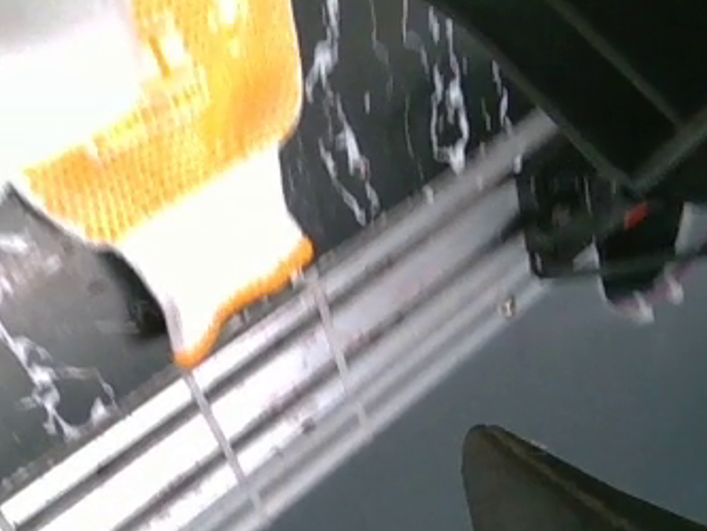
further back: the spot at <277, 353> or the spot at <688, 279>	The spot at <688, 279>
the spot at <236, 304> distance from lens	0.323m
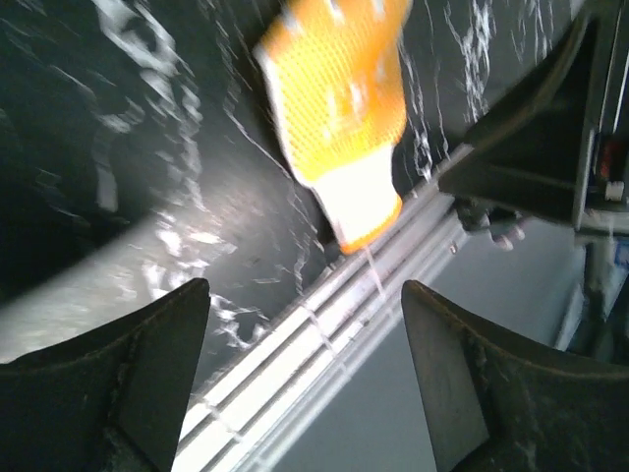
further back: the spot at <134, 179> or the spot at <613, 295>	The spot at <613, 295>
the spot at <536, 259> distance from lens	0.570m
